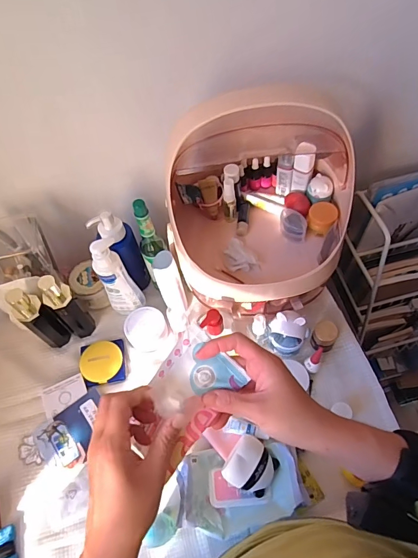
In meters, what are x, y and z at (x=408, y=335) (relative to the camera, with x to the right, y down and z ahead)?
(0.532, 0.151, 1.013)

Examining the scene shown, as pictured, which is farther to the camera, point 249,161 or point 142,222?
point 249,161

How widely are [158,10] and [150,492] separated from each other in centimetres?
61.7

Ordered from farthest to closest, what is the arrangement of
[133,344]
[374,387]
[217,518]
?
[133,344] > [374,387] > [217,518]

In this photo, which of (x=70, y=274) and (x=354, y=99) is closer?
(x=354, y=99)

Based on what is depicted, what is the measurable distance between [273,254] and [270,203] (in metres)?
0.103

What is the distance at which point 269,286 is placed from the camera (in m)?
0.650

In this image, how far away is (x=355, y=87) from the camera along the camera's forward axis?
70.6 cm

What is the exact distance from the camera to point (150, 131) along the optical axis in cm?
66.6

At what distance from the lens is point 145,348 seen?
73.5 cm

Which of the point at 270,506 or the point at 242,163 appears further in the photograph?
the point at 242,163

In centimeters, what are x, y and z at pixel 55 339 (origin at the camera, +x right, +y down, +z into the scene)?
(-29.2, 11.6, 74.4)

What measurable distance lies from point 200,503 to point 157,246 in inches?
16.85

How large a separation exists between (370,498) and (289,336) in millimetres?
333

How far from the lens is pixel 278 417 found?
346mm

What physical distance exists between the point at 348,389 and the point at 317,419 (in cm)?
35.3

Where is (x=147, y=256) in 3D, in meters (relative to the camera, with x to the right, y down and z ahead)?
(-0.110, -0.040, 0.711)

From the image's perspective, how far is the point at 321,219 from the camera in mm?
664

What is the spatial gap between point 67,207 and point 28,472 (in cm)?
46.8

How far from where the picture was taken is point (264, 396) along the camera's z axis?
0.350 metres

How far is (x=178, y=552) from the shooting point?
22.64 inches

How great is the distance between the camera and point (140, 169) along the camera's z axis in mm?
704

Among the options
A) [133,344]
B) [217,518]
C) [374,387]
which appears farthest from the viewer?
[133,344]
